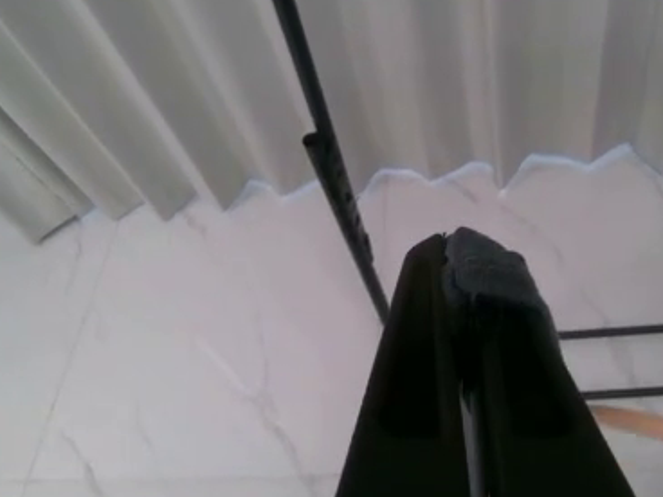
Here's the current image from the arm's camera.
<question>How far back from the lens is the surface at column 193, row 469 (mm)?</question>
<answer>1291 millimeters</answer>
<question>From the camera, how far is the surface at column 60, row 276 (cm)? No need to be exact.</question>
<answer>171 centimeters</answer>
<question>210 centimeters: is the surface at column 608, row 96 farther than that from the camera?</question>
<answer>no</answer>
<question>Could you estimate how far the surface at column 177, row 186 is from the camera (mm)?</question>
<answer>1709 millimeters</answer>
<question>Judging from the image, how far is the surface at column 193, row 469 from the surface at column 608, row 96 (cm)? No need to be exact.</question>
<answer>126 centimeters</answer>
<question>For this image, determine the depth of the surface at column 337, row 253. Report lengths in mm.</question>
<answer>1527 millimeters</answer>
